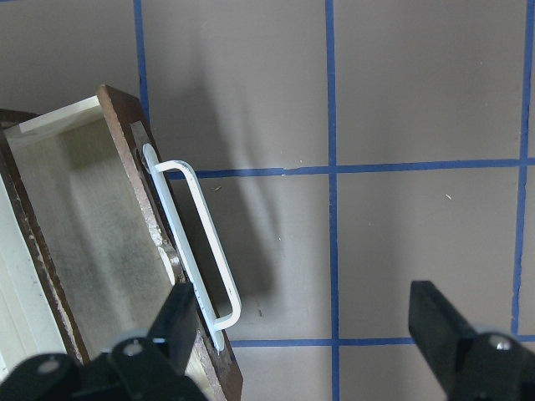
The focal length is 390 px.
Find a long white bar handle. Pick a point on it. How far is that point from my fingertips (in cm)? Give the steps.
Where the fingertips would meet: pixel (302, 293), depth ≈ 15.9 cm
Long white bar handle: pixel (216, 325), depth ≈ 37.7 cm
Forward = object depth − fingertip depth = 37.7 − 15.9 = 21.8 cm
Right of the fingertips ≈ -6.7 cm
Down from the fingertips ≈ 8.3 cm
Straight-line distance = √(forward² + right² + down²) = √(21.8² + (-6.7)² + 8.3²) = 24.3 cm
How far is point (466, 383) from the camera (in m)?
0.082
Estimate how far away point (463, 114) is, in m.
0.487
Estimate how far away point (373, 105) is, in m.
0.490
